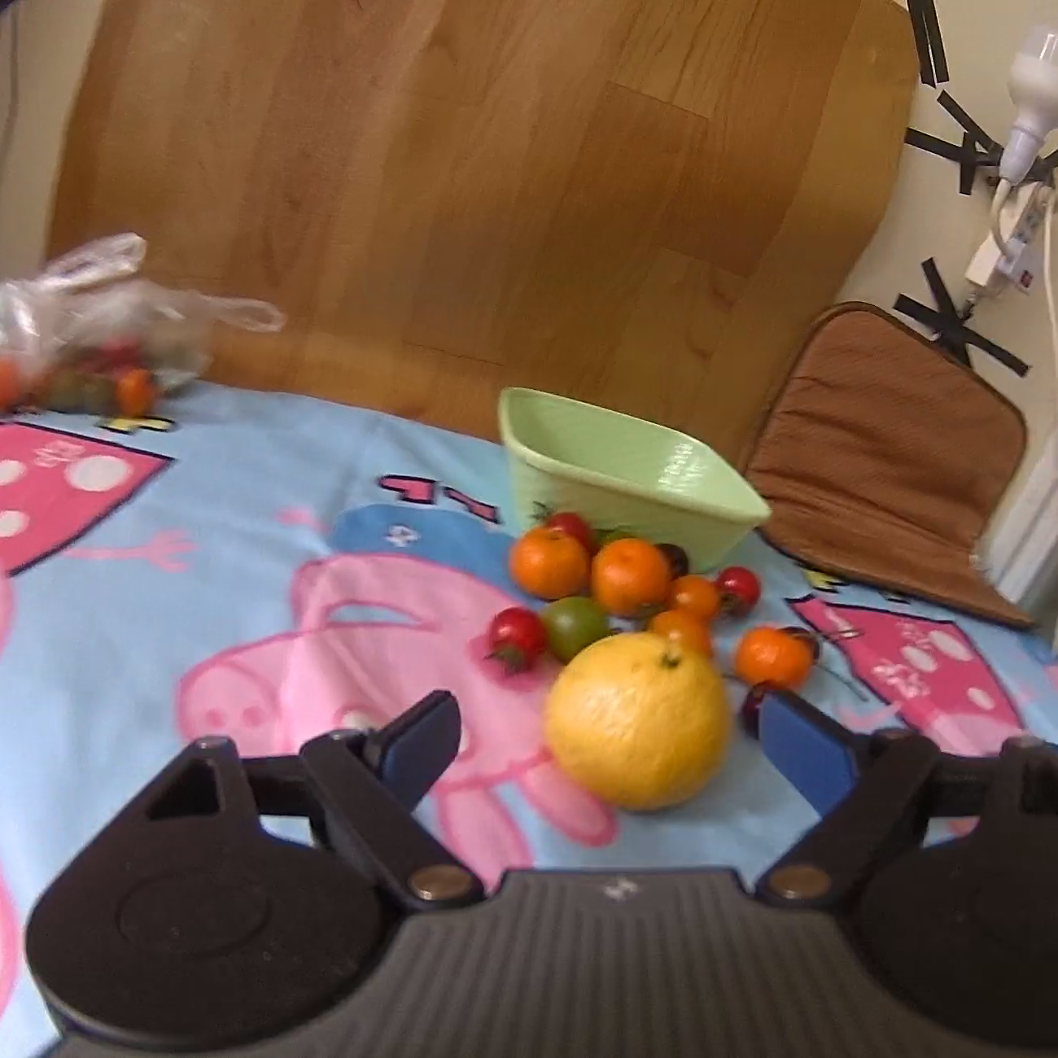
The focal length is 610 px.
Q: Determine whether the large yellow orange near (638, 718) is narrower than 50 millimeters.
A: nope
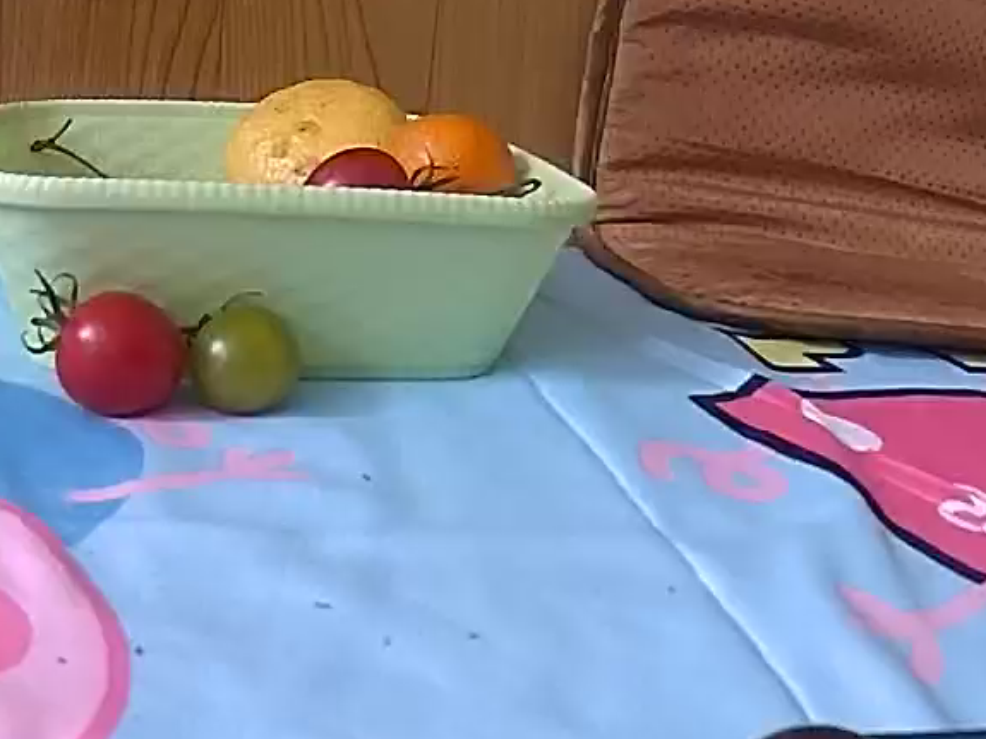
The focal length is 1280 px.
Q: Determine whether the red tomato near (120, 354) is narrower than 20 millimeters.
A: nope
